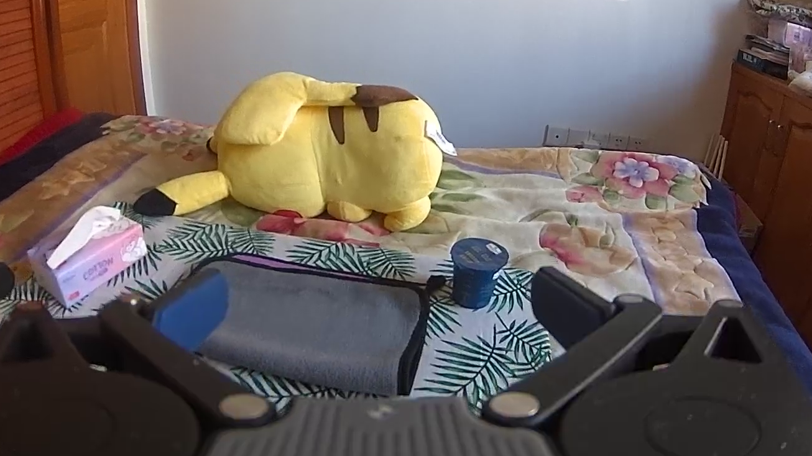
**Question:** How much length does the small dark blue cup at (475, 268) have?
a: 3.4 inches b: 14.3 inches c: 7.0 inches
**Answer:** a: 3.4 inches

**Question:** what is distance of the small dark blue cup at (475, 268) to the camera
a: 9.9 inches b: 19.8 inches c: 2.5 inches d: 4.9 inches
**Answer:** b: 19.8 inches

**Question:** How far does the pink tissue box at (89, 259) lie from the point of view of this shot?
a: 12.7 inches b: 19.1 inches
**Answer:** b: 19.1 inches

